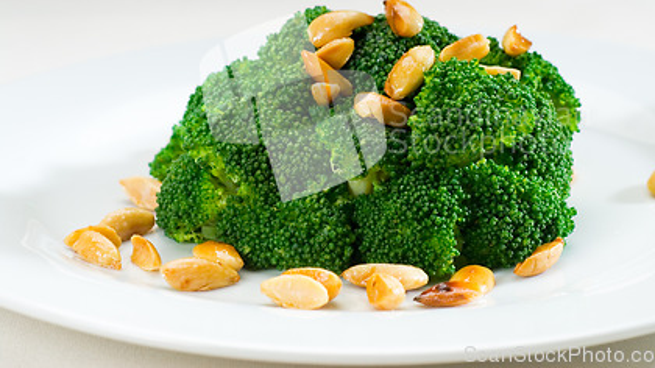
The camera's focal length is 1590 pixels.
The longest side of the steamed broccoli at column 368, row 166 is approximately 11.3 cm.
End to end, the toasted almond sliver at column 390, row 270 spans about 2.1 cm.
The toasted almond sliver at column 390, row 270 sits 40.8 cm from the camera.
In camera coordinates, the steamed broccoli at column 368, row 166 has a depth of 42.8 cm.
